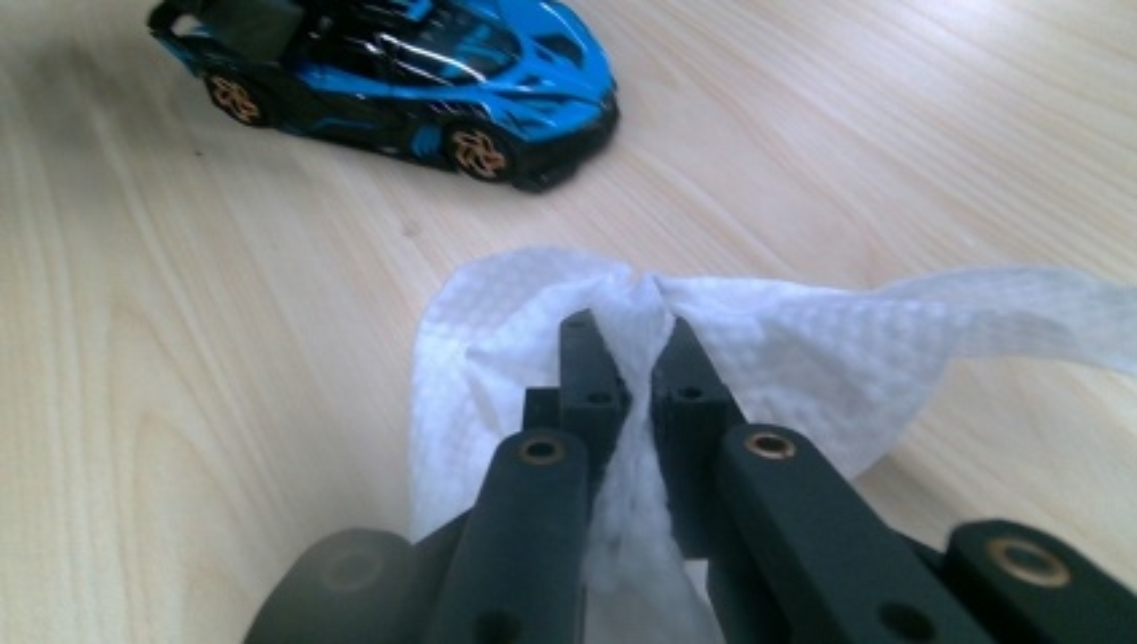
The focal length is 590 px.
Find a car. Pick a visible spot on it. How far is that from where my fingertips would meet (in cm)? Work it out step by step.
Where the fingertips would meet: pixel (613, 355), depth ≈ 11.2 cm
Car: pixel (462, 87), depth ≈ 17.4 cm
Ahead = object depth - fingertip depth = 17.4 - 11.2 = 6.2 cm
Right of the fingertips ≈ -4.0 cm
Down from the fingertips ≈ -7.7 cm
Distance = √(ahead² + right² + down²) = √(6.2² + (-4.0)² + (-7.7)²) = 10.7 cm
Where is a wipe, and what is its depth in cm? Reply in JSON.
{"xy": [854, 358], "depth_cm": 9.5}
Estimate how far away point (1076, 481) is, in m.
0.13
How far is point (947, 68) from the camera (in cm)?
21.2
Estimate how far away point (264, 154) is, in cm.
19.5
